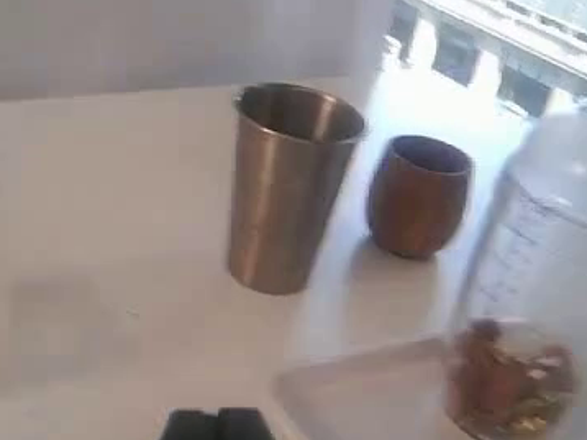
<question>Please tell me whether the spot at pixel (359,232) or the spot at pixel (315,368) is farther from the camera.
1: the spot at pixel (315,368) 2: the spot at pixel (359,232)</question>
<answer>2: the spot at pixel (359,232)</answer>
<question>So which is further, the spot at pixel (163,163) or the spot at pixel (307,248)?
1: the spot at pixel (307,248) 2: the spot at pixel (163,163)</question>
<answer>2: the spot at pixel (163,163)</answer>
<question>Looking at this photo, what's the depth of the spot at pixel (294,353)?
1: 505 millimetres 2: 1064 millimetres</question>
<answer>1: 505 millimetres</answer>
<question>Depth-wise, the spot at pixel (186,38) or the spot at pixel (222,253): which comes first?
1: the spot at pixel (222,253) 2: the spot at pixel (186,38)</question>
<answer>1: the spot at pixel (222,253)</answer>
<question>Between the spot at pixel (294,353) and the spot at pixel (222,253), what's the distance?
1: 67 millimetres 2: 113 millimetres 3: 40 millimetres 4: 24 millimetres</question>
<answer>2: 113 millimetres</answer>
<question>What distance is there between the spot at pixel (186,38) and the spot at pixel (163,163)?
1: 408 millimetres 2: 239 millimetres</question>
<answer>2: 239 millimetres</answer>
